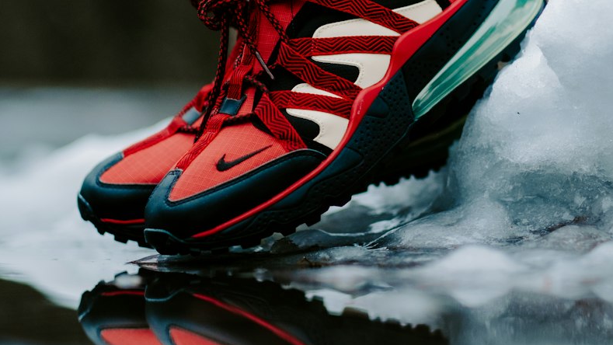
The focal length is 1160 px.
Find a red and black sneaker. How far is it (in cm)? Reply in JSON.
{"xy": [333, 58], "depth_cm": 70.0}
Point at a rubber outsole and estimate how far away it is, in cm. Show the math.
Location: (341, 170)
Endpoints: (161, 253), (541, 8)
Size in the image = √((541 - 161)² + (253 - 8)²) = 452 px
Real size ≈ 26.3 cm
Depth = focal length × real size / size in the image = 1160 × 26.3 / 452 = 67.5 cm
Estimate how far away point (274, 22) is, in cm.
69.9
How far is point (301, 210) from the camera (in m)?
0.66
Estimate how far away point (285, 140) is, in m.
0.67
